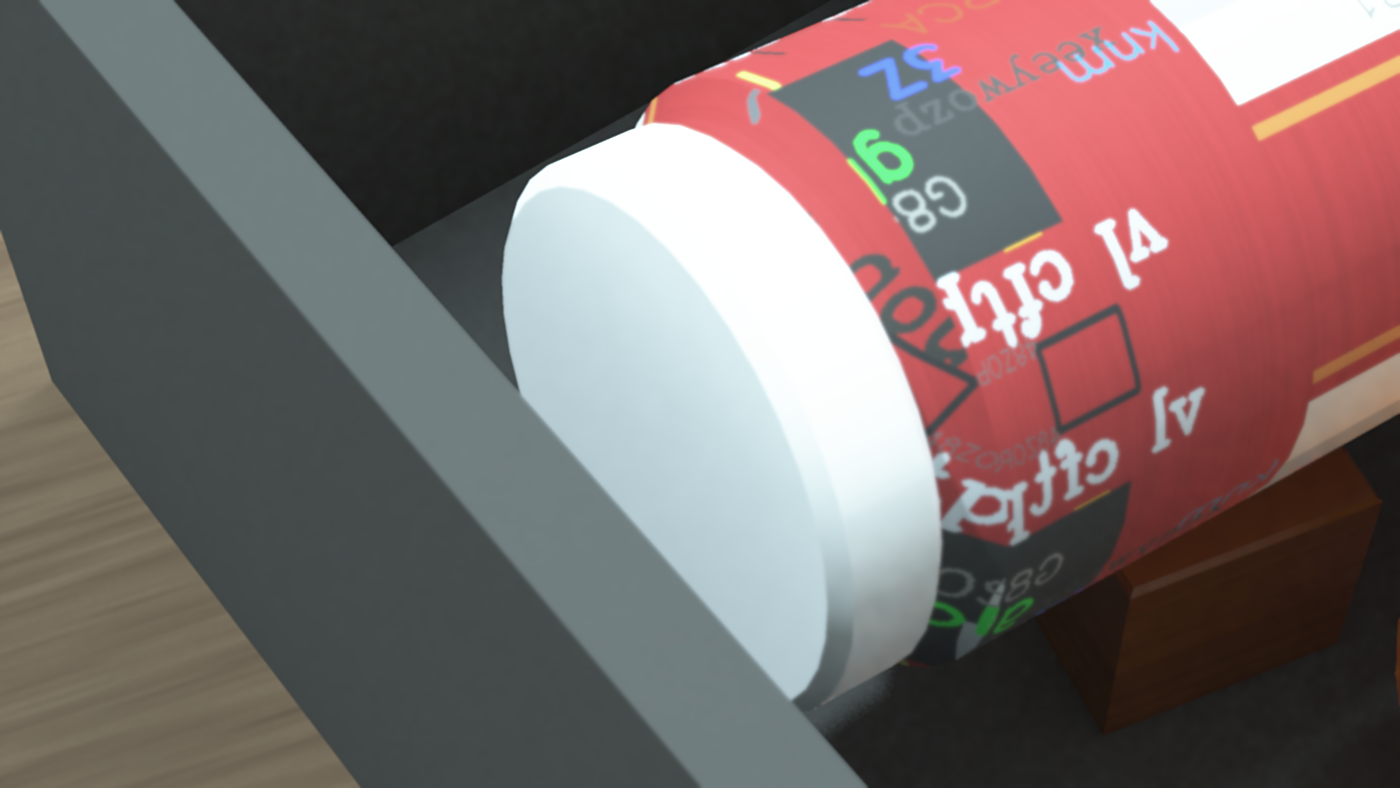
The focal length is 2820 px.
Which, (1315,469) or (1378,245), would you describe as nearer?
(1378,245)

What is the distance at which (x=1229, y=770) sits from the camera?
1.240 feet

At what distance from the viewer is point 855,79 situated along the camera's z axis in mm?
298

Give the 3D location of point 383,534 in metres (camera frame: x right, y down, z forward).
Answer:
(-0.033, 0.015, 0.297)

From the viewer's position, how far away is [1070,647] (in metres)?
0.381

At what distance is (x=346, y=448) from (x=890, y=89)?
0.224ft

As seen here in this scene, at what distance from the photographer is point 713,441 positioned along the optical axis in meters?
0.295

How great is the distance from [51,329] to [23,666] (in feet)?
0.157

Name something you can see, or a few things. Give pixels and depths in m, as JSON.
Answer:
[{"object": "jar", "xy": [967, 305], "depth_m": 0.285}]

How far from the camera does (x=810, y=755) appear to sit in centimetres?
24.8

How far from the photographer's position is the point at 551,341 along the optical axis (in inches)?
12.58

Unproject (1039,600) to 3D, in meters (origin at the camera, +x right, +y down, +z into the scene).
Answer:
(0.037, 0.023, 0.307)

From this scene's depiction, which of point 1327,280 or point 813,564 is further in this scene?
point 1327,280

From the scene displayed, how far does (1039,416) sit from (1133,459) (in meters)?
0.016

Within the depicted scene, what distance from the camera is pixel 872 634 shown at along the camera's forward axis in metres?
0.292

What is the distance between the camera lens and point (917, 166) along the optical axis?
0.289m

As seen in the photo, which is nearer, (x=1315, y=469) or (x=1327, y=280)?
(x=1327, y=280)
